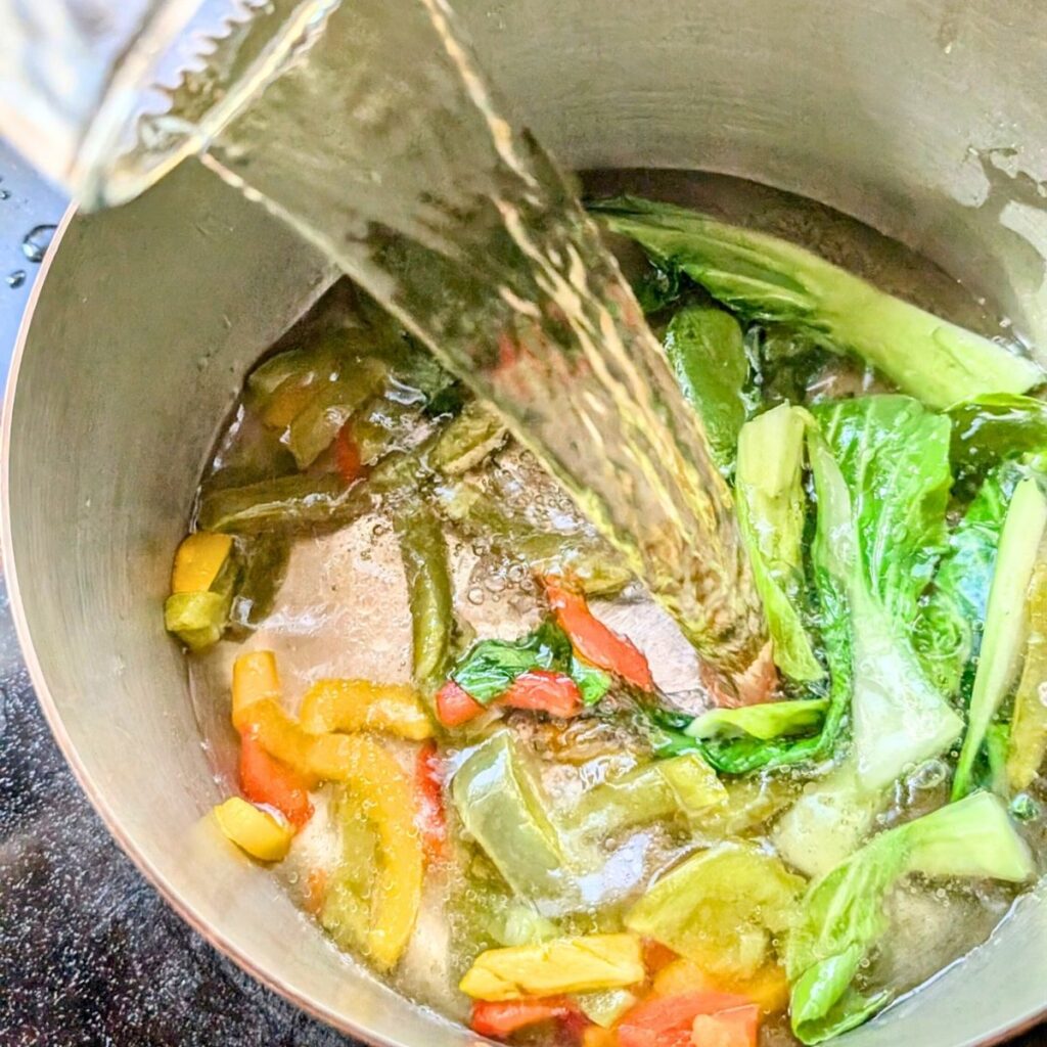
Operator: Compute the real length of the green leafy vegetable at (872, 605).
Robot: 11.7cm
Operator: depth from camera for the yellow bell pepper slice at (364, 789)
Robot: 43.5cm
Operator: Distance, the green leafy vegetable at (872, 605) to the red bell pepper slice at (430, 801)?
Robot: 12.2cm
